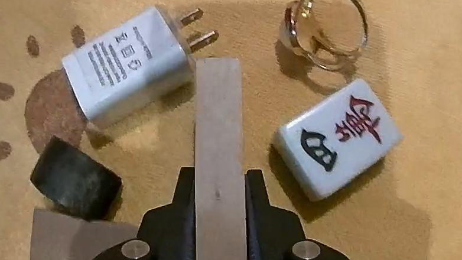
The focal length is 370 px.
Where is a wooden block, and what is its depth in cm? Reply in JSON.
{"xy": [220, 180], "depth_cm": 10.1}
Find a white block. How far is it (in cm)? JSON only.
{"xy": [332, 143], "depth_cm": 11.8}
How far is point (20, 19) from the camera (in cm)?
15.9
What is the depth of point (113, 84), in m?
0.124
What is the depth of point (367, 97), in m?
0.124
